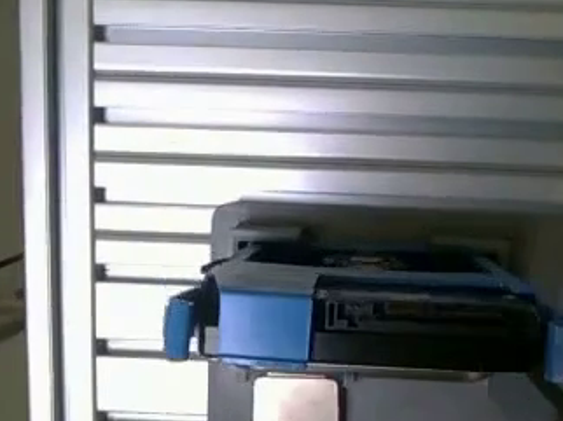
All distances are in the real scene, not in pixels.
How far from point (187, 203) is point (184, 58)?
2.80 inches

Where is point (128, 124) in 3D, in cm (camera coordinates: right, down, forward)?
(-7.6, -4.2, 35.6)

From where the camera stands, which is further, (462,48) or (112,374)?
(112,374)

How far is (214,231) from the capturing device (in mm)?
346

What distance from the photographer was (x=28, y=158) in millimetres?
363

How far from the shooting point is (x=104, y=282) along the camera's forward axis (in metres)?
0.360

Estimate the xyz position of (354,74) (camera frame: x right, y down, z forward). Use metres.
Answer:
(0.036, -0.066, 0.344)

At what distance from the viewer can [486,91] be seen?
337 millimetres

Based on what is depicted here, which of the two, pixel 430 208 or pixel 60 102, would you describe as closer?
pixel 430 208

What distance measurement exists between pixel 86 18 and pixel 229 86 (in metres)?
0.079

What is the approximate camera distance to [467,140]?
339mm

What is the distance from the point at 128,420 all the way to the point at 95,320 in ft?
0.182

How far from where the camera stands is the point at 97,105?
14.10 inches

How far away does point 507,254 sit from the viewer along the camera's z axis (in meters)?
0.336

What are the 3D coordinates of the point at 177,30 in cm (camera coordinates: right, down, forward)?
(-5.0, -8.8, 35.3)

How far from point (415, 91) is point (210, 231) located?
0.402 ft

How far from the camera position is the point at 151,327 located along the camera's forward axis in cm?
35.7

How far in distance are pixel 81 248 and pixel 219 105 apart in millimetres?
101

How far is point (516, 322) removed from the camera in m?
0.191

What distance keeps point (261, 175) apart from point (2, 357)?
1015 mm

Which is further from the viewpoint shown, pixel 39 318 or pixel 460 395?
pixel 39 318
